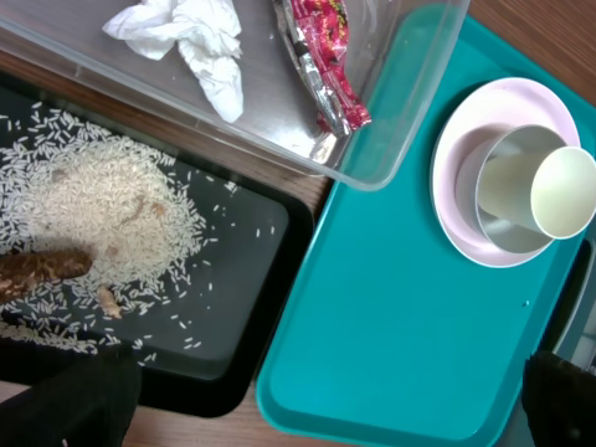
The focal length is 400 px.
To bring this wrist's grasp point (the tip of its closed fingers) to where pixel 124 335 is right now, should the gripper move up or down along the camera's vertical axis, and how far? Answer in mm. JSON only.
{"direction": "down", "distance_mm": 55}

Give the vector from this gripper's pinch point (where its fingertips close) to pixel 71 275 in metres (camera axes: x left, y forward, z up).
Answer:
(0.164, 0.198, -0.002)

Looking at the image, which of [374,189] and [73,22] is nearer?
[374,189]

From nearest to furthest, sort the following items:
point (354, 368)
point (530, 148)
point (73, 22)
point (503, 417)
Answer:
point (73, 22), point (530, 148), point (354, 368), point (503, 417)

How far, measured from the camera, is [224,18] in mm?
269

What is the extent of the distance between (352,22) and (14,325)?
34.9 cm

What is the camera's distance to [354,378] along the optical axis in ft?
1.286

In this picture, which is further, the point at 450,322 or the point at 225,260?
the point at 450,322

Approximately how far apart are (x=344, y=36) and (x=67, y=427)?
0.307 meters

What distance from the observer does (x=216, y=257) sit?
339 mm

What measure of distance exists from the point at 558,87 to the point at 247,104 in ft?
1.048

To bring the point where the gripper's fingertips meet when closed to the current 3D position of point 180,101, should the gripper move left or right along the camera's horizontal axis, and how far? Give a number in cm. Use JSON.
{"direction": "left", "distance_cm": 8.9}

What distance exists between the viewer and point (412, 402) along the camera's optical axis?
416mm

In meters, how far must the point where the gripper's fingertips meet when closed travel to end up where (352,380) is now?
0.324

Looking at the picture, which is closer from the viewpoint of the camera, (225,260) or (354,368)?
(225,260)

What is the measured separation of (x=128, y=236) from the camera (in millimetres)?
317

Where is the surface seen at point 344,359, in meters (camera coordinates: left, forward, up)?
(-0.046, 0.386, -0.131)

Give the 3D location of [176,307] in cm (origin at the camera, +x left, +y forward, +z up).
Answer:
(9.7, 33.7, -6.8)

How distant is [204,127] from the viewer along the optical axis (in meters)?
0.320

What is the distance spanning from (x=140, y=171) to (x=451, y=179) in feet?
0.893

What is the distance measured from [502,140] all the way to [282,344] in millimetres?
273

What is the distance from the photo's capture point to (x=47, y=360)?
31.5cm

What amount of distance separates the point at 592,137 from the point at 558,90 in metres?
0.082

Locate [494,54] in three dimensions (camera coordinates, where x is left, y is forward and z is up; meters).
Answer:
(-0.191, 0.373, 0.164)

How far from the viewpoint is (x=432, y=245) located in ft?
1.289

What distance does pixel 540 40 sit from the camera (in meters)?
0.393

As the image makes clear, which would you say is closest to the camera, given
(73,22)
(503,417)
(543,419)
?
(543,419)
